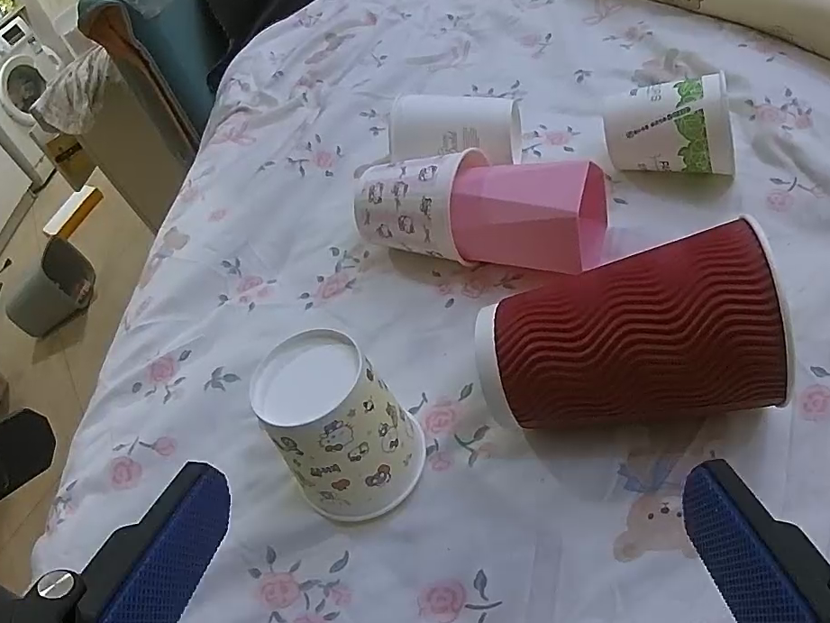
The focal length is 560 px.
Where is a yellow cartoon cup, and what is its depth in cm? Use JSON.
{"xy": [330, 415], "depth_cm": 21.6}
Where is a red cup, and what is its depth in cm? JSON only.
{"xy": [680, 329], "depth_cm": 20.4}
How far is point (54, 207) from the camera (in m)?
1.93
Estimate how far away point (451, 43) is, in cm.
54.4
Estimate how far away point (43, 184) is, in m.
2.18
